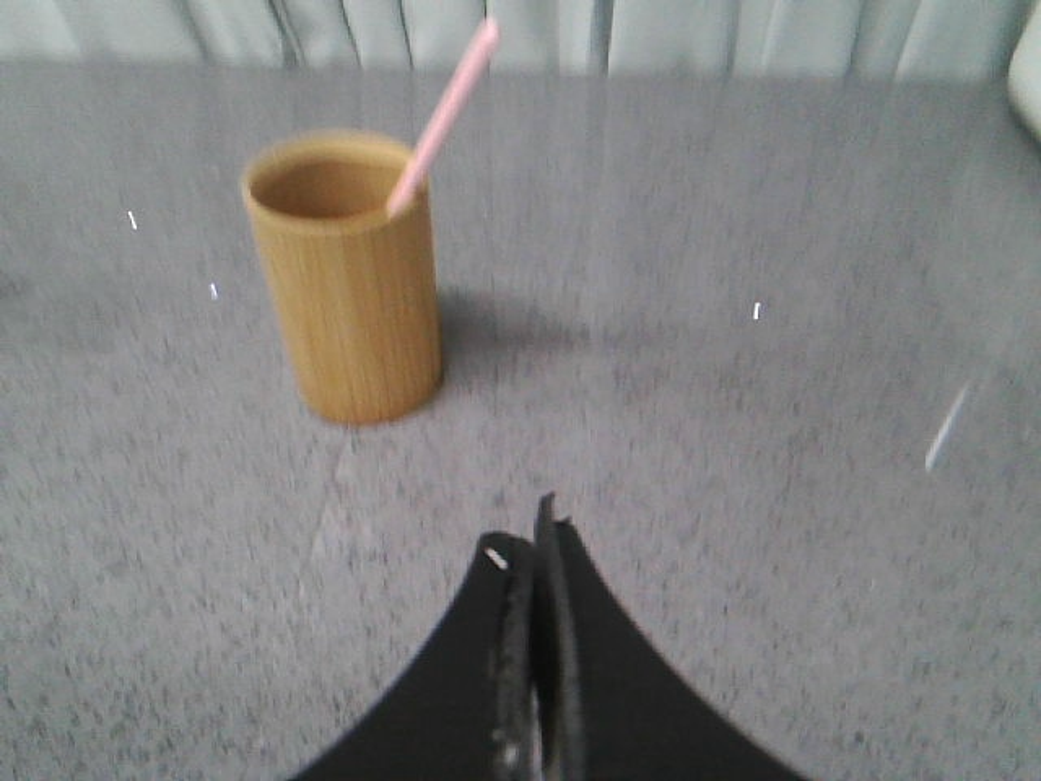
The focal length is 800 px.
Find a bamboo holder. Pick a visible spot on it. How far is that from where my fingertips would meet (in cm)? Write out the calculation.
Where the fingertips would meet: at (535, 591), depth: about 11.7 cm
Bamboo holder: at (348, 269), depth: about 34.5 cm
Forward = object depth - fingertip depth = 34.5 - 11.7 = 22.8 cm
Right of the fingertips: about -7.5 cm
Down from the fingertips: about -7.6 cm
Distance = sqrt(forward^2 + right^2 + down^2) = sqrt(22.8^2 + (-7.5)^2 + (-7.6)^2) = 25.2 cm
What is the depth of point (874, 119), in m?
0.66
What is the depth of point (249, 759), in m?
0.31
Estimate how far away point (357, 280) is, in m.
0.35
